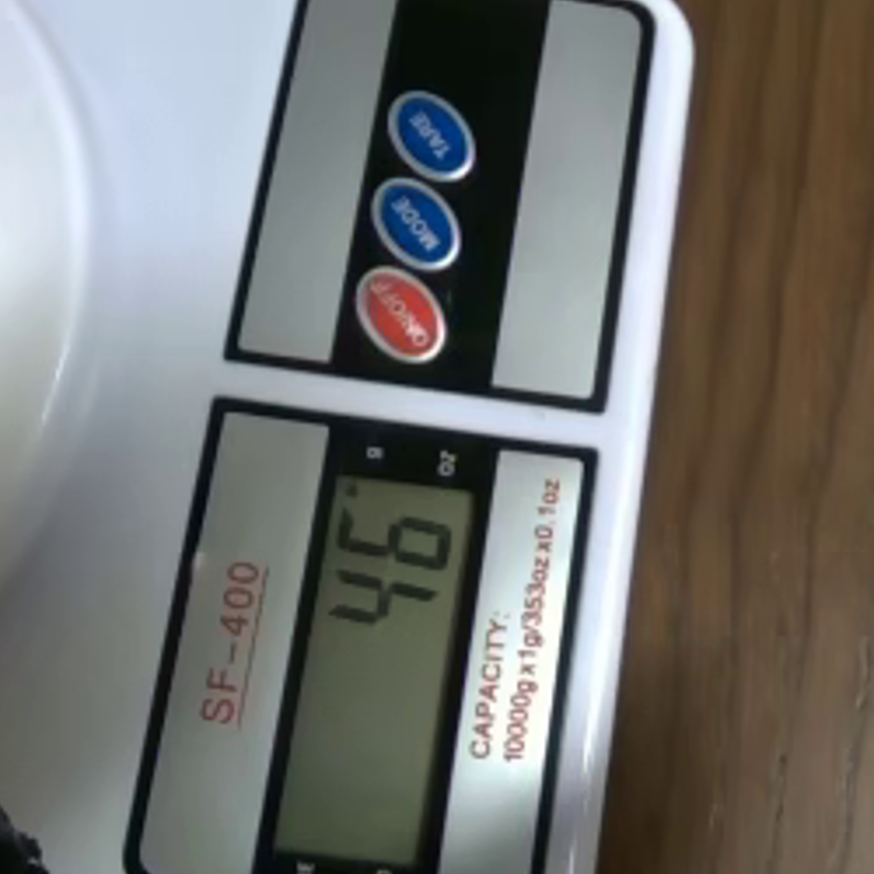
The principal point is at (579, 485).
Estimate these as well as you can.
Operator: Determine the vector, in m, from the camera's origin to the display, with components along x right, y down, z forward.
Robot: [-0.027, 0.012, 0.160]
